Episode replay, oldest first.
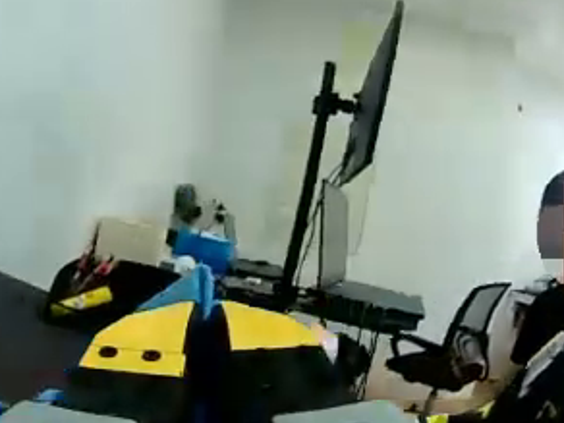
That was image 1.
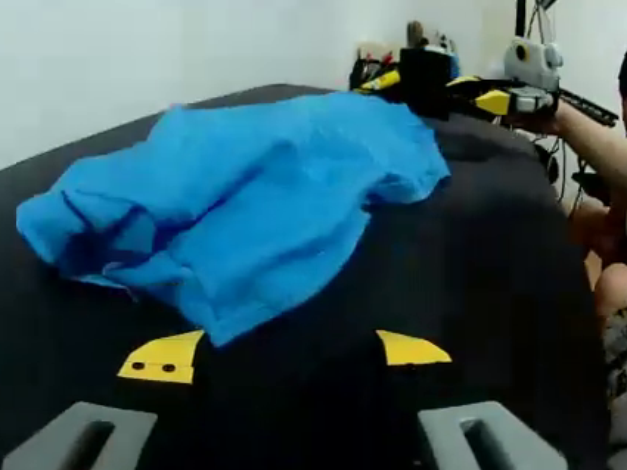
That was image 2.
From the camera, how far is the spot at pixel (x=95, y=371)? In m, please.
0.1m.
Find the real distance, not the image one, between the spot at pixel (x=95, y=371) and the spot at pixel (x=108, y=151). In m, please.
0.3m.
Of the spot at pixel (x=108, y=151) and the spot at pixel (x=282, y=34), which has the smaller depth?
The spot at pixel (x=108, y=151).
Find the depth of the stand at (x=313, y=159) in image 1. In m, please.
1.1m.
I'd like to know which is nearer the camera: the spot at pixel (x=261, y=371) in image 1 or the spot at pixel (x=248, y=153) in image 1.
The spot at pixel (x=261, y=371) in image 1.
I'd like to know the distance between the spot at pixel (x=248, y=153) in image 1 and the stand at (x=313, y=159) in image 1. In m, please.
1.5m.
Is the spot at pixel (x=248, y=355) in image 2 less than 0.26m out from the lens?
Yes.
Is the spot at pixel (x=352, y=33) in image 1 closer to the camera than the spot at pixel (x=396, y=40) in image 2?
No.
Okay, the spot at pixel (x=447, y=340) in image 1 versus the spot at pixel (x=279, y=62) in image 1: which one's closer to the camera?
The spot at pixel (x=447, y=340) in image 1.
